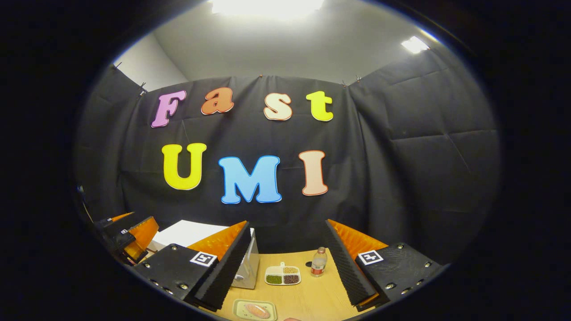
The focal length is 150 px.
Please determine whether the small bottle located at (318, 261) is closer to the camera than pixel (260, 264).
yes
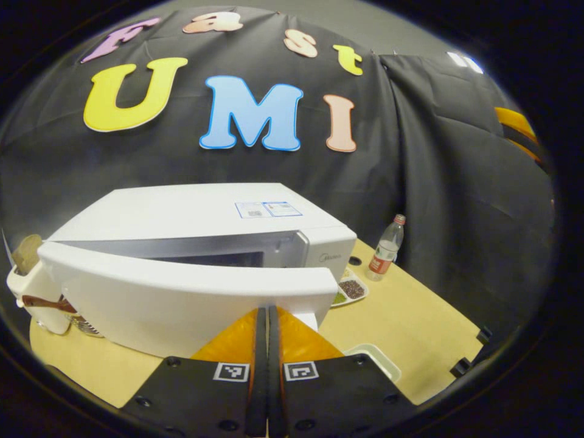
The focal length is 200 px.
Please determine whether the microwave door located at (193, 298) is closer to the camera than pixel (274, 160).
yes
